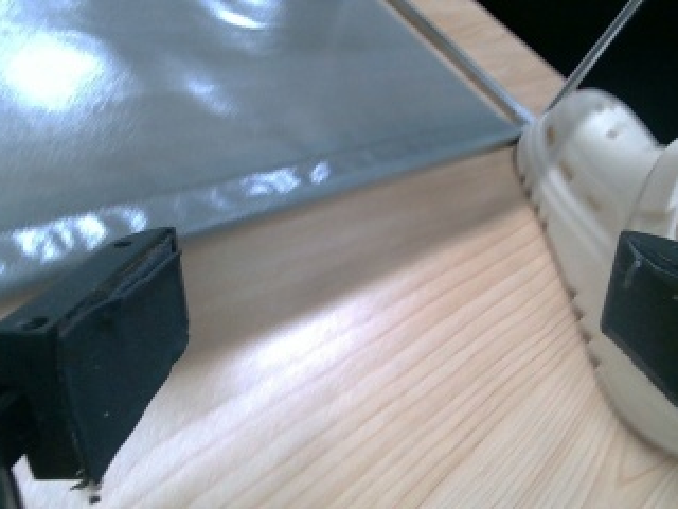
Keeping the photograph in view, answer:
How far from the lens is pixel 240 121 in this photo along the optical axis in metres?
0.27

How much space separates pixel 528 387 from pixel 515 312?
4.5cm

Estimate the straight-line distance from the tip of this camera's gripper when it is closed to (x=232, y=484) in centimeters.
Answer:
10.8

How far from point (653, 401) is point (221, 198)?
0.790 ft

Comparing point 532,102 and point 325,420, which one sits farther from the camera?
point 532,102

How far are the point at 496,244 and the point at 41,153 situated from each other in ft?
0.81

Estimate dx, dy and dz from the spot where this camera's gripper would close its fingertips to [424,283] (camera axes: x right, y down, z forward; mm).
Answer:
(30, 13, 136)

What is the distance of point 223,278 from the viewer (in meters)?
0.21

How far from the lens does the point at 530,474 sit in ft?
0.66

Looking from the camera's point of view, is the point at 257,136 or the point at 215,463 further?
the point at 257,136

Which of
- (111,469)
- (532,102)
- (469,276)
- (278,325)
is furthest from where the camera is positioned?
(532,102)

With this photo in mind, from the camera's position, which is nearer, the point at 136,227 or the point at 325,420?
the point at 325,420

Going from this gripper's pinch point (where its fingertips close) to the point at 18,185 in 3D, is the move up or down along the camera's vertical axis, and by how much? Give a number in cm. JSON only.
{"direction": "up", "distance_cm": 3.1}

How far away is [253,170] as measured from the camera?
0.828 ft

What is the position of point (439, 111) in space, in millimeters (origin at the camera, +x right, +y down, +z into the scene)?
(79, -112, 356)

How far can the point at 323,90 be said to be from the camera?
319mm

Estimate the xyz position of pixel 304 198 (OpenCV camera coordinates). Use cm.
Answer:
(-1.9, -3.1, 25.3)

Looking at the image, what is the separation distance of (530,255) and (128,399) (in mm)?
268

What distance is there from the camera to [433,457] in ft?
0.63

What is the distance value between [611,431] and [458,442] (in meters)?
0.09

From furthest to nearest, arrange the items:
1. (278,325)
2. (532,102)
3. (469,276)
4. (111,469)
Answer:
(532,102) → (469,276) → (278,325) → (111,469)

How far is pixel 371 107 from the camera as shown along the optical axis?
12.89 inches

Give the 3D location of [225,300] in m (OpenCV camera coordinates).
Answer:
(-0.049, 0.020, 0.204)

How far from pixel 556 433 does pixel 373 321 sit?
105 mm

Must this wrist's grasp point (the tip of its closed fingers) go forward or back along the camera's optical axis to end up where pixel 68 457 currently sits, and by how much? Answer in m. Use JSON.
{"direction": "back", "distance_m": 0.046}

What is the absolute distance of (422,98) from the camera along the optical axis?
1.173ft

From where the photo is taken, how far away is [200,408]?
174mm
